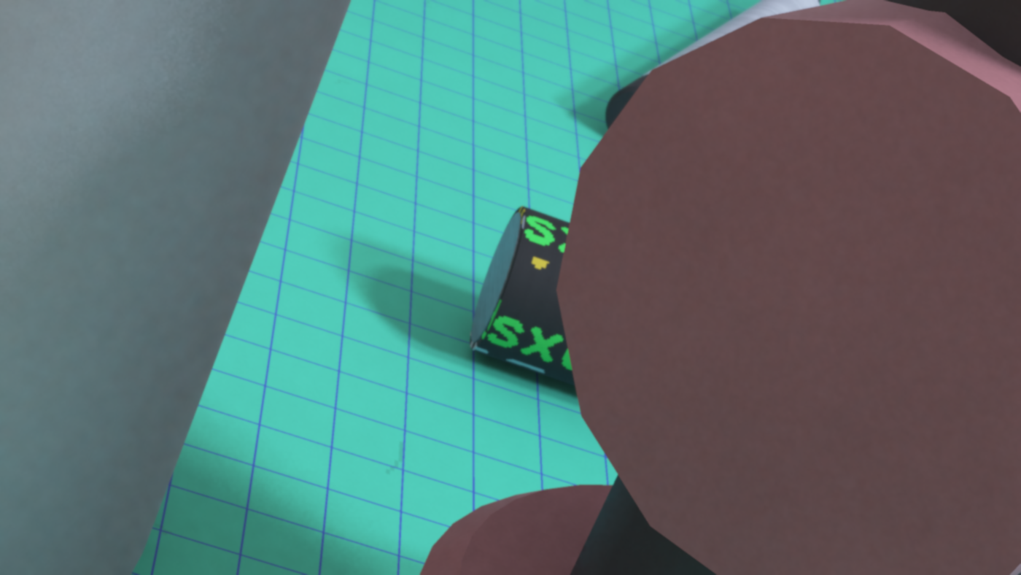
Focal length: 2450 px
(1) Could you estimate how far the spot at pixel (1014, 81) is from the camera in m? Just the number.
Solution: 0.234
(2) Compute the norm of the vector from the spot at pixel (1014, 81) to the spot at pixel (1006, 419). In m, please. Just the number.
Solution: 0.033
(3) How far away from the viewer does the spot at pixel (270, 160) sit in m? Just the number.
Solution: 0.294
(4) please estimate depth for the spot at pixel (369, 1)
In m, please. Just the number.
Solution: 0.538
